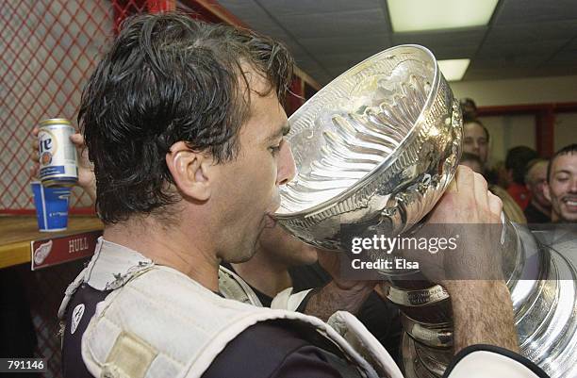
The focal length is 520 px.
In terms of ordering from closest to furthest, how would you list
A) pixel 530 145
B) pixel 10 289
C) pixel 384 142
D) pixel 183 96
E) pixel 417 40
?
pixel 183 96 → pixel 384 142 → pixel 10 289 → pixel 417 40 → pixel 530 145

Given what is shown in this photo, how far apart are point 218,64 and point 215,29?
0.17ft

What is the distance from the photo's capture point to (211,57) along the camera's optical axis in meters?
0.49

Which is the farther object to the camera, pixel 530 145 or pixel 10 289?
pixel 530 145

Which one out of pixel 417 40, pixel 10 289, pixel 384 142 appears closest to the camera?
pixel 384 142

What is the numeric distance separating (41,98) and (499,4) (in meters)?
2.32

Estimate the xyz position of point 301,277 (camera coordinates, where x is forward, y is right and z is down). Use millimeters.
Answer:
(1138, 28, 192)

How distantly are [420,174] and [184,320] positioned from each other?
0.23 m

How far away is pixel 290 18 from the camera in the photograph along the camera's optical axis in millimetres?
2625

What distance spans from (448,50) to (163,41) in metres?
3.60

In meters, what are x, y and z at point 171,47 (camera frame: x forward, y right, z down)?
(0.49, -0.11, -0.13)

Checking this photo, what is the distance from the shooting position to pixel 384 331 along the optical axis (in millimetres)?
958

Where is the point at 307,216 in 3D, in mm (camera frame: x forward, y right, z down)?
(486, 18, 25)

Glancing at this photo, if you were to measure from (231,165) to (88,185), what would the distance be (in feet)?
2.10

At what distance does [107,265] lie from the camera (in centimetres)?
50

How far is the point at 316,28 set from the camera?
2.84 metres

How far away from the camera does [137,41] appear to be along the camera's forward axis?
0.50 metres

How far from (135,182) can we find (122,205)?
0.12 feet

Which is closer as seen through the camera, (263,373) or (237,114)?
(263,373)

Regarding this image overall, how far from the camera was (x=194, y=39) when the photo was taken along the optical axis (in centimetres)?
50

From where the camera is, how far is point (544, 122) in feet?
16.4

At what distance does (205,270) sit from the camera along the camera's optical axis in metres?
0.54

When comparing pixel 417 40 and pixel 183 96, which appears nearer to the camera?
pixel 183 96
